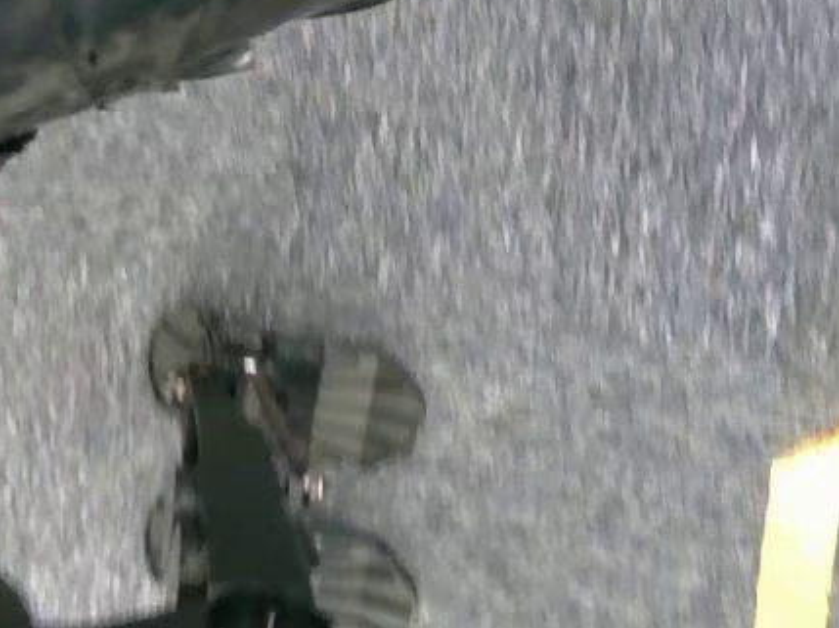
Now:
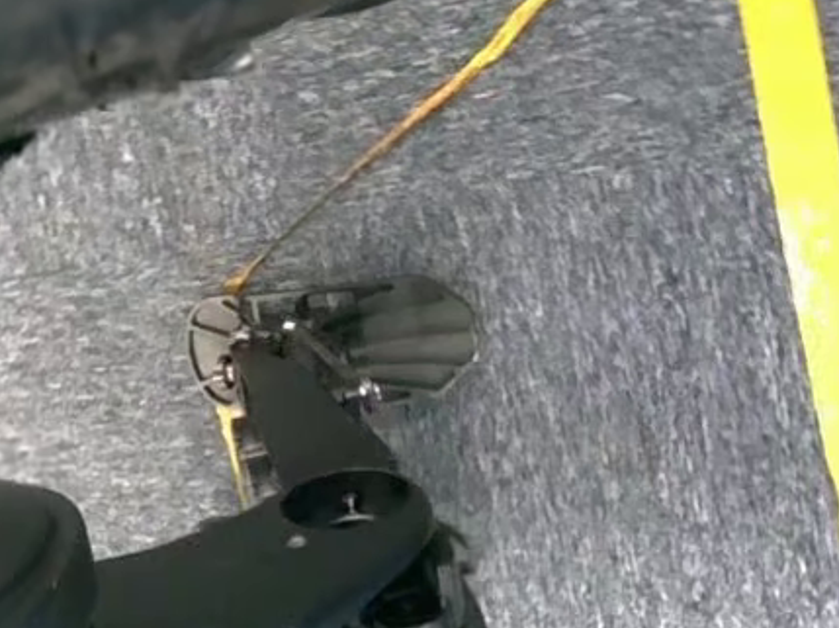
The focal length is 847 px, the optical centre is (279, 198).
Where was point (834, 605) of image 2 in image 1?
out of view
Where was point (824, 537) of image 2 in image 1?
out of view
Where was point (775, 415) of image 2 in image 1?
out of view
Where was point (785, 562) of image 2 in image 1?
out of view
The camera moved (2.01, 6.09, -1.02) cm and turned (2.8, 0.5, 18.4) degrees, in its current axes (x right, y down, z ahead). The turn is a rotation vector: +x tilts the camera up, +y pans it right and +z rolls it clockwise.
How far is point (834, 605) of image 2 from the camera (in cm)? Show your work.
Same point in image 1: out of view, so can't triangulate
Depth by eye ~ 23.2 cm
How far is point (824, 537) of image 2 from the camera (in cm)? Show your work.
Same point in image 1: out of view, so can't triangulate
Depth by eye ~ 23.0 cm
